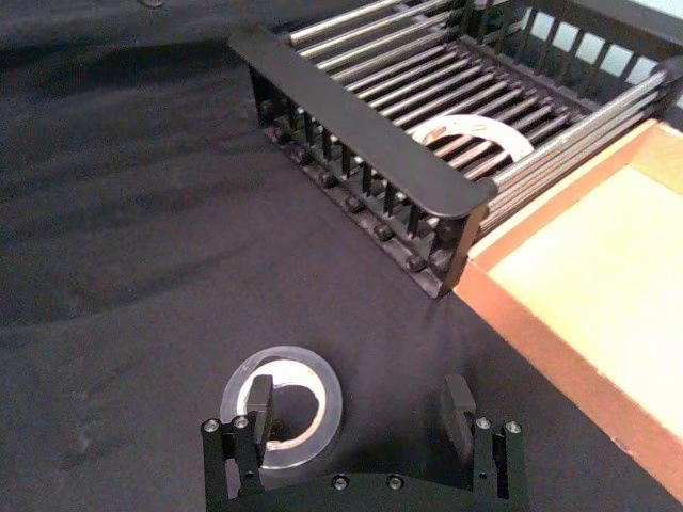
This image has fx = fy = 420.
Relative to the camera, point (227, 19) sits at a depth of 19.4 in.
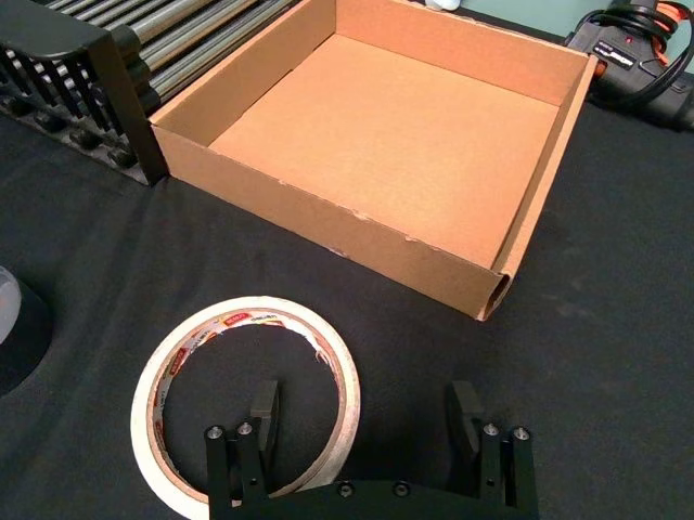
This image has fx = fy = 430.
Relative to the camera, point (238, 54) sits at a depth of 10.3 in.
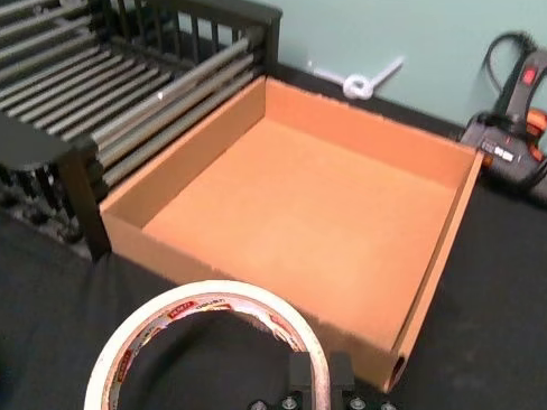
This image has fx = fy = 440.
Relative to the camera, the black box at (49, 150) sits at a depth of 9.3 in.
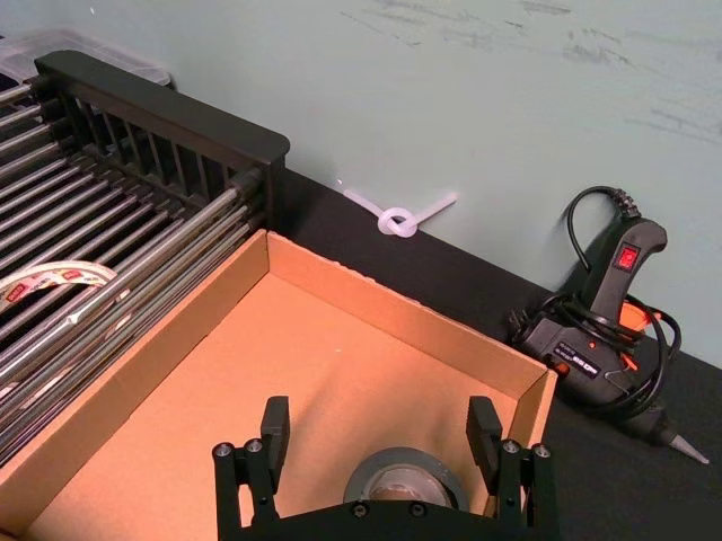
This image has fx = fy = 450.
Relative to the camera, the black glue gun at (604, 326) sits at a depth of 9.7 in.
